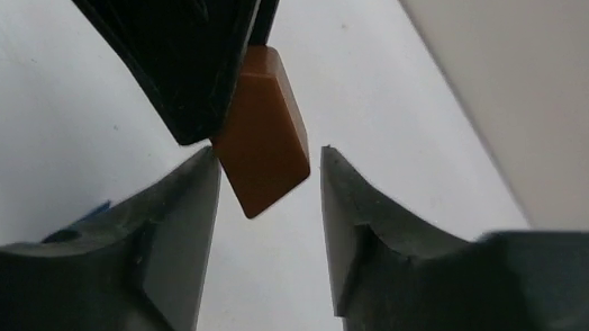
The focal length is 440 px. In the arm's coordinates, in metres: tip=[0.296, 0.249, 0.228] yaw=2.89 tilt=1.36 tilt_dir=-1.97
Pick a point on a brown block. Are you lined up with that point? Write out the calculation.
Brown block: at (261, 143)
Spot straight below the gripper: (267, 157)
Offset right in the picture: about -0.013 m
Offset up in the picture: about -0.002 m
Picture right, in the arm's axes = (cos(yaw), sin(yaw)) = (cos(2.89), sin(2.89)) = (-0.969, 0.249)
Picture up, in the arm's axes = (-sin(yaw), cos(yaw)) = (-0.249, -0.969)
Move = offset right * picture right + offset up * picture up = -0.013 * (-0.969, 0.249) + (-0.002) * (-0.249, -0.969) = (0.013, -0.001) m
Goal = tip + move = (0.296, 0.249) + (0.013, -0.001) = (0.309, 0.248) m
Distance to move = sqrt(0.013^2 + (-0.001)^2) = 0.013 m
Lined up (within 0.02 m)? 0.013 < 0.02, so yes
